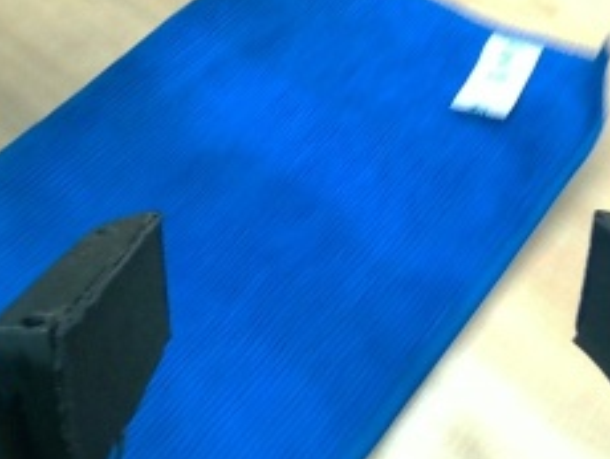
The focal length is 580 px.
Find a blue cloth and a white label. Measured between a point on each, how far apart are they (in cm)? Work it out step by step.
Blue cloth: pixel (351, 200), depth: about 19.7 cm
White label: pixel (489, 94), depth: about 21.2 cm
Difference across the image: about 6.5 cm
Depth difference = 21.2 - 19.7 = 1.5 cm
Straight-line distance = sqrt(difference across the image^2 + depth difference^2) = sqrt(6.5^2 + 1.5^2) = 6.7 cm
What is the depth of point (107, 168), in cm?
20.9
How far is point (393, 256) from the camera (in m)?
0.18
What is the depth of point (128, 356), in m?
0.08
